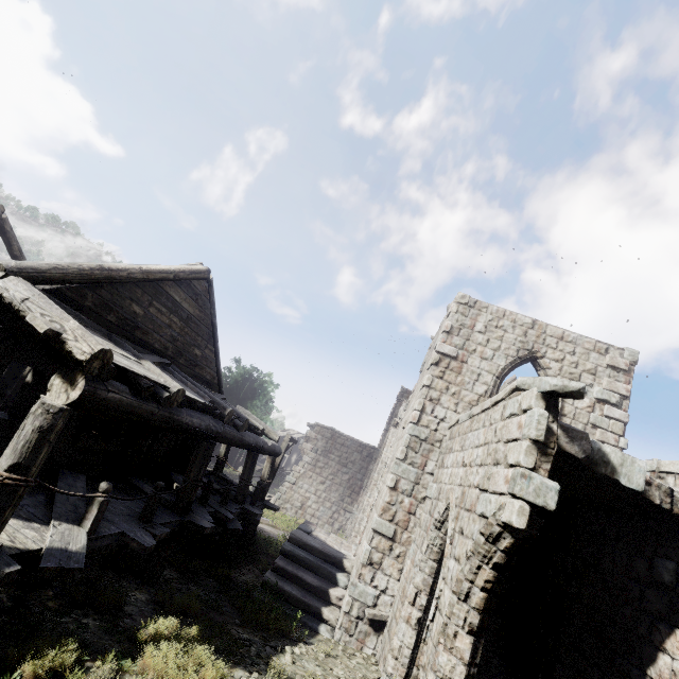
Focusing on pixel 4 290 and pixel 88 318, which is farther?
pixel 88 318

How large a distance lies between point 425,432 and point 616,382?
20.6 feet

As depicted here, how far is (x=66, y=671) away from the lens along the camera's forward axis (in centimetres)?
392

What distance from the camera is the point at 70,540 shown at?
4.95m

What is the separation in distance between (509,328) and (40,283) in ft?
41.3

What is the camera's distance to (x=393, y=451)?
13.8 m

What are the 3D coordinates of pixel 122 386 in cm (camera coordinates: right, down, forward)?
(-366, 80, 573)

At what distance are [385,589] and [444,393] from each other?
226 inches

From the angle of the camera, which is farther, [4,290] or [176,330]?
[176,330]

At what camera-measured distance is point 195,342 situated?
36.0 feet

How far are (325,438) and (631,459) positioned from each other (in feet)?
69.3

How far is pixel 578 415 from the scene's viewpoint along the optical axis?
10516 millimetres

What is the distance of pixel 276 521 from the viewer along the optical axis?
63.1 ft

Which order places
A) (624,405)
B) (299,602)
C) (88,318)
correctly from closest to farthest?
(88,318), (299,602), (624,405)

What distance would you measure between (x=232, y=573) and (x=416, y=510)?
5728 mm

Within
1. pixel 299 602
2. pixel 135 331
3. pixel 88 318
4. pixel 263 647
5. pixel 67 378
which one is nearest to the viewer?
pixel 67 378

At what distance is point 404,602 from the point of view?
24.9ft

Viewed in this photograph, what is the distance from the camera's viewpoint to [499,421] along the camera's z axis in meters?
6.35

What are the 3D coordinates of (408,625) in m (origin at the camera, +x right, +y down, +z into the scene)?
(1.48, 6.11, 7.25)

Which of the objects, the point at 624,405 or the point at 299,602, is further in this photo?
the point at 624,405

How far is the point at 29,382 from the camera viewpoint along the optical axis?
6488mm

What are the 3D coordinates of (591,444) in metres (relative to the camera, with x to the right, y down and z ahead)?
(3.69, 1.53, 4.98)

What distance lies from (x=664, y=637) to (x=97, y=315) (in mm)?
11870
